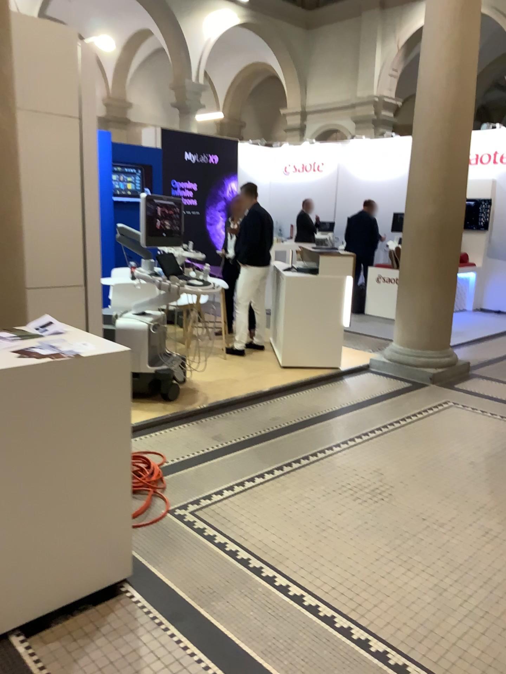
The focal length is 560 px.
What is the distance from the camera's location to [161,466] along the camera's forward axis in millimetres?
3369

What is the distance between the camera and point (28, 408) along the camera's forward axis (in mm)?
1914

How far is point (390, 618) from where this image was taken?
7.09ft

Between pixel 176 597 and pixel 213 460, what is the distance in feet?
4.24

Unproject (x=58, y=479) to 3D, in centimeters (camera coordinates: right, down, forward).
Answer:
(-71, 52, 203)

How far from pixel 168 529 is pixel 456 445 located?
2116mm

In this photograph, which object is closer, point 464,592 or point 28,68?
point 464,592

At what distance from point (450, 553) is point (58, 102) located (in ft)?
10.3

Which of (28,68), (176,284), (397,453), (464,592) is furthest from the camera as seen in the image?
(176,284)

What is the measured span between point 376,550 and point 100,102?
9.83 feet

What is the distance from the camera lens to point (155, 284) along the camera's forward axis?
14.6ft

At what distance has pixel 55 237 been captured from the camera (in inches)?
131

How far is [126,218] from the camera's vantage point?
4.06 m

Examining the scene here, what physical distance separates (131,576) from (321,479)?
4.32 feet

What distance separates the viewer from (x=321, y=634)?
2066 millimetres

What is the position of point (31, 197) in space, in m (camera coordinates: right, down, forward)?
(-1.25, -0.77, 3.16)

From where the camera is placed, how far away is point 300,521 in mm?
2824

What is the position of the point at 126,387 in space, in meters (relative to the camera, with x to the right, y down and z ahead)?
(-0.50, 0.21, 2.22)

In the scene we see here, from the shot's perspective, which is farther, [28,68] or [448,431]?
[448,431]

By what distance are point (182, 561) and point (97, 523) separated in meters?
0.48

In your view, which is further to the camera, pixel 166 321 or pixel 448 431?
pixel 166 321

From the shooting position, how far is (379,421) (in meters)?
4.24

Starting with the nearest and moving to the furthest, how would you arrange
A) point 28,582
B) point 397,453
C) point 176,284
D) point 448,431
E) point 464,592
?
point 28,582 < point 464,592 < point 397,453 < point 448,431 < point 176,284
